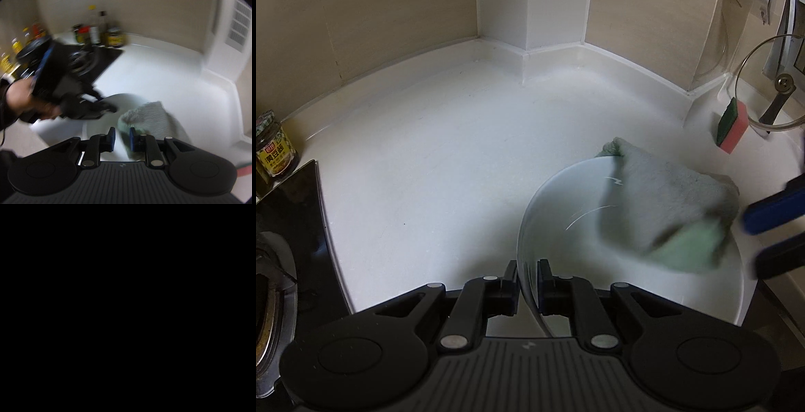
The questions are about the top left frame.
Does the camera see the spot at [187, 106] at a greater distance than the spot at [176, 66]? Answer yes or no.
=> No
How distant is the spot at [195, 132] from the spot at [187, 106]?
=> ~9.0 centimetres
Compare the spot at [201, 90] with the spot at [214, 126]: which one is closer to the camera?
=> The spot at [214, 126]
